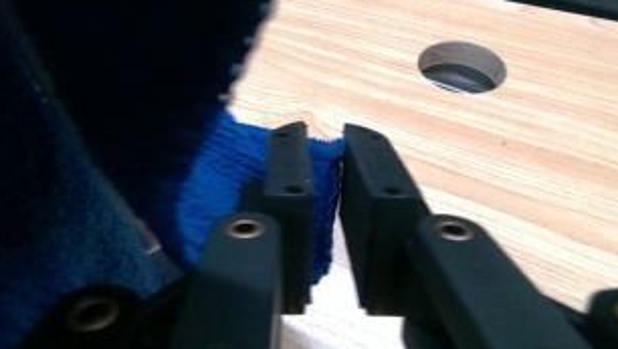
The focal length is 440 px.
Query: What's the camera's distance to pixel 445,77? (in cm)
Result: 26.0
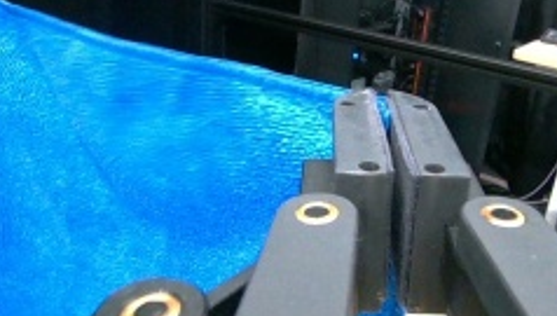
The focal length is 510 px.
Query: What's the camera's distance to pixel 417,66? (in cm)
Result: 201.4
